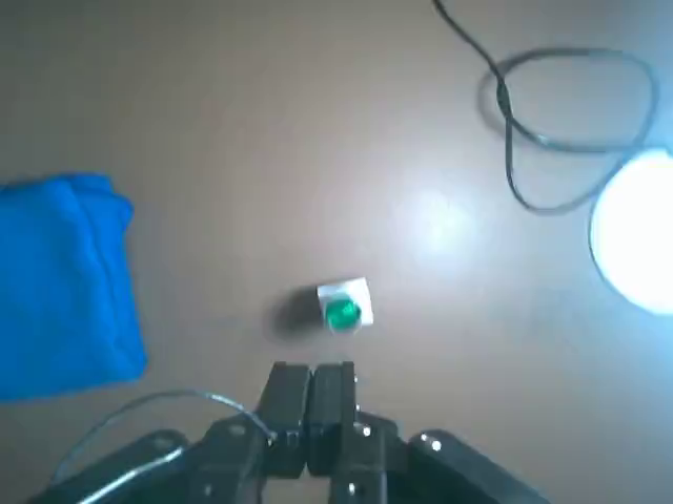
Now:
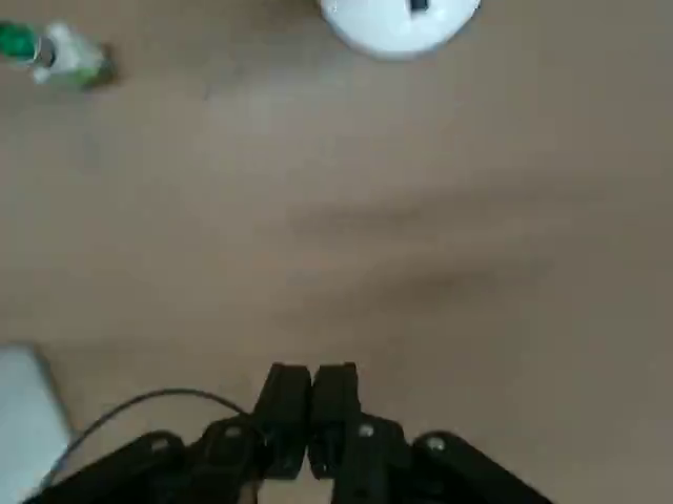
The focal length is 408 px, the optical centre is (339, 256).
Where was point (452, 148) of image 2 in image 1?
out of view
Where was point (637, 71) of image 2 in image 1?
out of view
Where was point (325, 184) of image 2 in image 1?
[578, 427]
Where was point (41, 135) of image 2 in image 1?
[274, 358]
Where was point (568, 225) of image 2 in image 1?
out of view
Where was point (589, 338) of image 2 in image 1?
out of view
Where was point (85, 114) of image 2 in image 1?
[329, 341]
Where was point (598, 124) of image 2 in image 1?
out of view
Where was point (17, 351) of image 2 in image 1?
out of view
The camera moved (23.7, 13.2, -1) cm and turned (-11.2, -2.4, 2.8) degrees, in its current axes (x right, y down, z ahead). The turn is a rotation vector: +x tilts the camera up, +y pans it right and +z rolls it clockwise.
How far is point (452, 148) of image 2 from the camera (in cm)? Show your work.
Match in image 1: out of view, so can't triangulate
Estimated depth ≈ 35.0 cm
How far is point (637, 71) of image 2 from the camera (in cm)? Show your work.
Match in image 1: out of view, so can't triangulate
Estimated depth ≈ 32.3 cm
